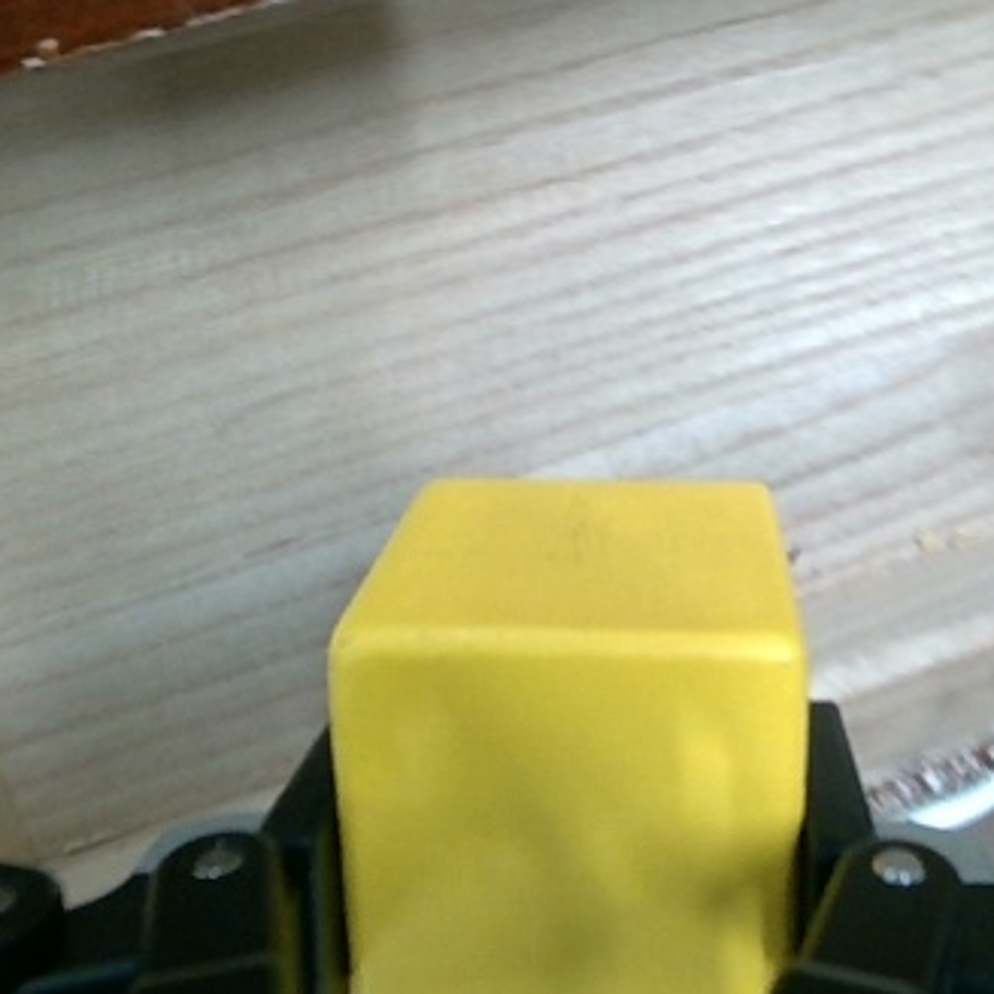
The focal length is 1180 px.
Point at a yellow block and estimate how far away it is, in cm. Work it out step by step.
Position in the image: (568, 759)
Opposite edges: (334, 760), (807, 760)
Size in pixels = 807 - 334 = 473 px
Real size: about 4.8 cm
Depth = focal length * real size / size in pixels = 1180 * 4.8 / 473 = 12.0 cm
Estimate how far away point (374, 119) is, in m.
0.263
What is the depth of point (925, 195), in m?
0.287
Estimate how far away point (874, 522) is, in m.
0.294
